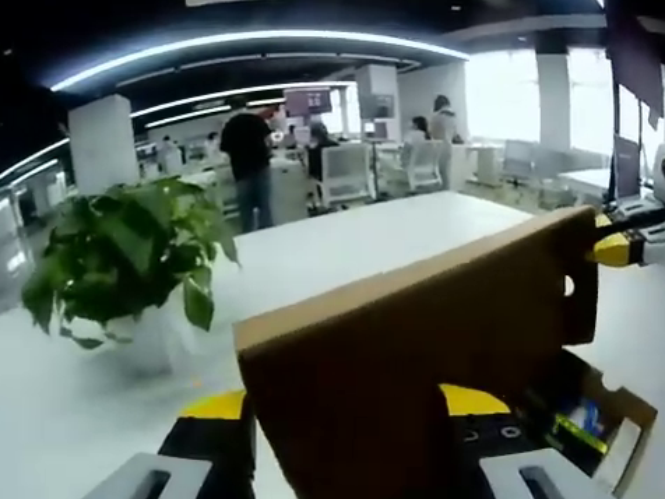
- Give me the range from the camera to point x=143, y=218. (Unit: cm) Reply in plain English.
- It's 29 centimetres away.
- Give me the range from the camera to point x=347, y=179. (Unit: cm) Reply in plain English.
- It's 272 centimetres away.
- Give me the range from the camera to point x=344, y=24. (Unit: cm) Reply in plain English.
- It's 355 centimetres away.
- Give me the range from the camera to point x=436, y=34. (Unit: cm) Reply in plain English.
- It's 398 centimetres away.
- Give me the range from the camera to point x=123, y=414. (Unit: cm) Reply in plain English.
- It's 30 centimetres away.
- Give me the range from the camera to point x=442, y=106. (Unit: cm) Reply in plain English.
- It's 310 centimetres away.
- Distance of point x=358, y=185 from camera < 100 centimetres?
- no
